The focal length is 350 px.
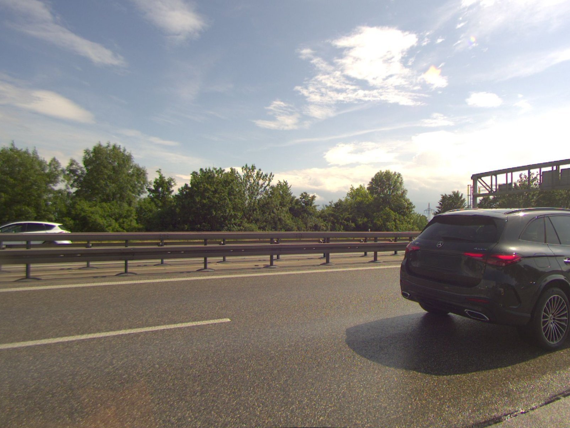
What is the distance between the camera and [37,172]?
3107 centimetres

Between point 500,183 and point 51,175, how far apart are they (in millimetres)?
48202

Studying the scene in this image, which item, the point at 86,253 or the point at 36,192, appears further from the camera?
the point at 36,192

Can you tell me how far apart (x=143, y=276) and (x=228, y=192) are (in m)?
27.9

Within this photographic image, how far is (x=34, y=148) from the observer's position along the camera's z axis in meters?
30.6

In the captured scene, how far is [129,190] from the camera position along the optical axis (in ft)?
111

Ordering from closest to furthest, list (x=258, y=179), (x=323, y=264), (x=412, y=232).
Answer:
(x=412, y=232) < (x=323, y=264) < (x=258, y=179)

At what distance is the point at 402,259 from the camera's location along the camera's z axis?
4406 mm

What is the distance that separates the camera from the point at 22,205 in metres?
28.6

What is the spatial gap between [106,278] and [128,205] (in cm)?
2667

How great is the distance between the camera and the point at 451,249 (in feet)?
12.7

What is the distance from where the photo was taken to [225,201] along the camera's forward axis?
33971 mm

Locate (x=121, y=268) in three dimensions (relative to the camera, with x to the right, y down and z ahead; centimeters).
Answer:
(-412, 133, 919)

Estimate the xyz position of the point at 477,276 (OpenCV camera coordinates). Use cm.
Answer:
(208, 65, 365)

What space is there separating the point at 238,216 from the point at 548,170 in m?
34.6

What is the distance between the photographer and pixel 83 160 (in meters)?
34.8

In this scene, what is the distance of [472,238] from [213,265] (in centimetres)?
774

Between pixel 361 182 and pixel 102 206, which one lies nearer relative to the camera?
pixel 102 206

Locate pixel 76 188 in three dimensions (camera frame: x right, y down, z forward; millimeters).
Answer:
(-19495, -2320, 34512)

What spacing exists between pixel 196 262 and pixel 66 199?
2776 centimetres

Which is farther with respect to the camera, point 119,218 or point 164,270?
point 119,218

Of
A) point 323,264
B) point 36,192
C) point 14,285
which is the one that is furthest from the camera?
point 36,192

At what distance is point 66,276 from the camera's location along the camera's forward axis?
27.1 feet
